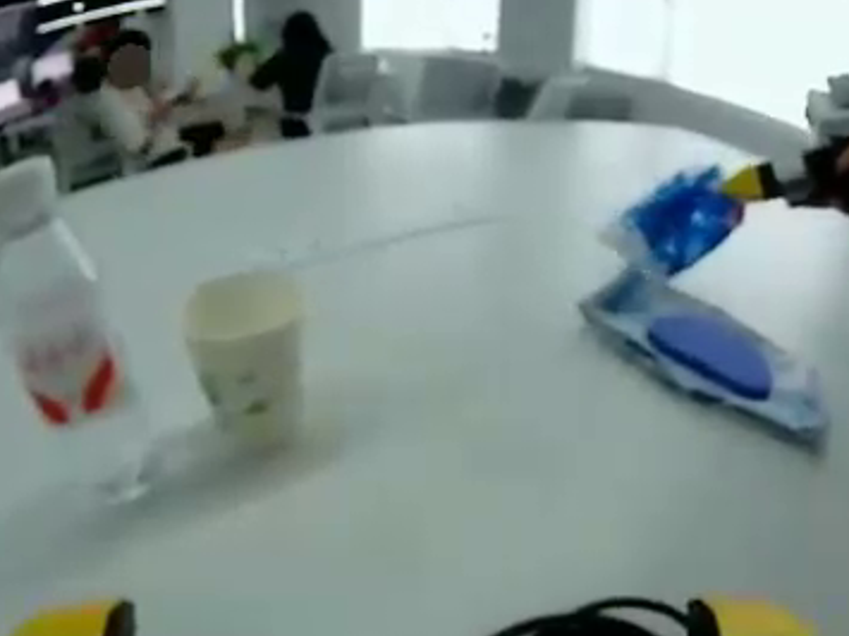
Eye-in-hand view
**Question:** When painting this scene from back to front, would the paper cup be painted after the bottle seen at [49, 307]?
**Answer:** No.

**Question:** Under the convention that brightness falls off with distance from the lens in a depth image, which object shows up more brightly, the paper cup or the bottle seen at [49, 307]?
**Answer:** The bottle.

**Question:** Which side edge of the image does the paper cup fail to be nearer to than the small blue packet seen at [670, 333], left or right?
**Answer:** Right.

**Question:** If the camera had to face the paper cup squarely, which way would it rotate, right or left?
**Answer:** Left.

**Question:** Were the wrist camera rolled upside down about its lens axis, would the small blue packet seen at [670, 333] show up to the left or right of the bottle seen at [49, 307]?
**Answer:** Left.

**Question:** Suppose someone pokes the bottle seen at [49, 307] so it slides left in the picture; does it go toward the centre or away from the centre of the frame?
**Answer:** Away from the centre.

